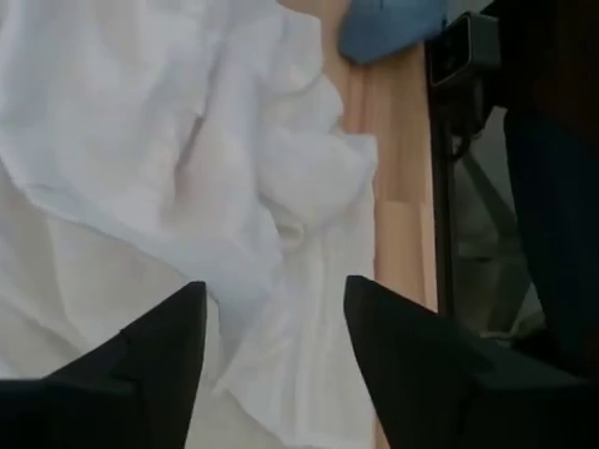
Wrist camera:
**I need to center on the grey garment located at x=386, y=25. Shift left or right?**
right

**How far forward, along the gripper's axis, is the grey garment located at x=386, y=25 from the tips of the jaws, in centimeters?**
25.4 cm

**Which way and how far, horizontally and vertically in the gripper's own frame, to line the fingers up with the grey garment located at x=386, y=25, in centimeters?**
right 10.2 cm, up 9.8 cm

